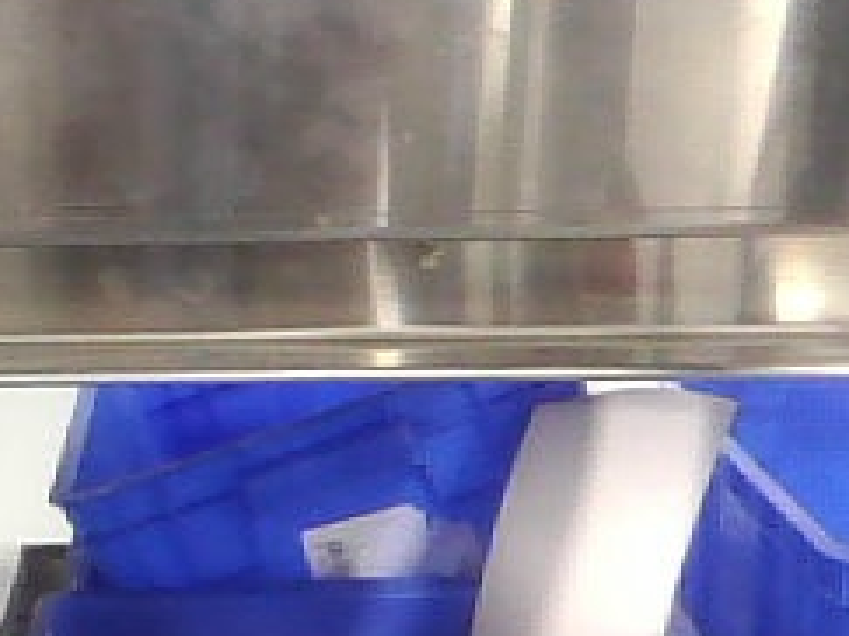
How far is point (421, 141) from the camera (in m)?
0.348
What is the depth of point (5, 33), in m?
0.343
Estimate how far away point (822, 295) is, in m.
0.388
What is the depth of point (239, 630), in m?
0.966
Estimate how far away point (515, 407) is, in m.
0.978
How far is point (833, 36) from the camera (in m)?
0.344
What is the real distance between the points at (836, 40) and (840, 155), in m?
0.023
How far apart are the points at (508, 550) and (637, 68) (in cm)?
63.1
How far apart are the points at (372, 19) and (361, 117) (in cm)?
1.9
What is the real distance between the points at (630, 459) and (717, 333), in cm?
56.0
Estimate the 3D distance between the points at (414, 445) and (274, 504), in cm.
8.6
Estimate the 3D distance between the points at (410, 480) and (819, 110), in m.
0.651
